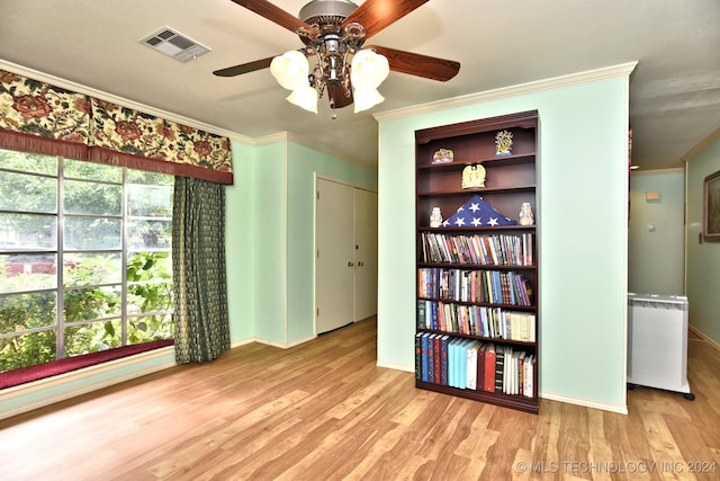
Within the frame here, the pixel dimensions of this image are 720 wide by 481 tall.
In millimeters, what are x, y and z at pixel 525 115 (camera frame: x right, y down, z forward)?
(1184, -891, 2568)

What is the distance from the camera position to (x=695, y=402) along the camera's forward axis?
2.61m

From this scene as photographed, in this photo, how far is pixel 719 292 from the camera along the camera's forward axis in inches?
153

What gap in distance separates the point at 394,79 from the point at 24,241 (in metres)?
2.95

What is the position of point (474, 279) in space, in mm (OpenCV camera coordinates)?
(875, 302, 2758)

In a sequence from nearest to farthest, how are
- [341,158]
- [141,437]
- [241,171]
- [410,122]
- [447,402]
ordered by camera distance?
[141,437], [447,402], [410,122], [241,171], [341,158]

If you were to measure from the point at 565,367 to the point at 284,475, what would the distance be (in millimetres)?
2081

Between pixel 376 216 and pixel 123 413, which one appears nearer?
pixel 123 413

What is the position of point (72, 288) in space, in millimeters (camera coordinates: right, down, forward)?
(-2292, 386, 2869)

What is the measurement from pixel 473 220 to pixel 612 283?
3.41 ft

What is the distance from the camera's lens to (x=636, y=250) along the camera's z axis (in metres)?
5.66

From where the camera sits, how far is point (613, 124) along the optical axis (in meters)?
2.50

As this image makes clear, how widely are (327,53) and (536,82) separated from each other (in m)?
1.89

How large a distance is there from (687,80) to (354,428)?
3.38m

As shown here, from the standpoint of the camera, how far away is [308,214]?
4.32 m

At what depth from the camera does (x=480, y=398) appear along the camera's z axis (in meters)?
2.66

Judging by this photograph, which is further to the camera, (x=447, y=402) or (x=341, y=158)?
(x=341, y=158)

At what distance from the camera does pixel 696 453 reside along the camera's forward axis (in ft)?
6.58

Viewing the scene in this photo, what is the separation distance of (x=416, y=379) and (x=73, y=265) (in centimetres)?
291

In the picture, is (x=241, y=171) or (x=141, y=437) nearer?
(x=141, y=437)

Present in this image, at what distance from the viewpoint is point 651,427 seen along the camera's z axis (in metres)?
2.28

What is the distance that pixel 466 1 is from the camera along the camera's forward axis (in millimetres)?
1789

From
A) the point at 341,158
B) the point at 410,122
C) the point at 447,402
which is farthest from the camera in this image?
the point at 341,158
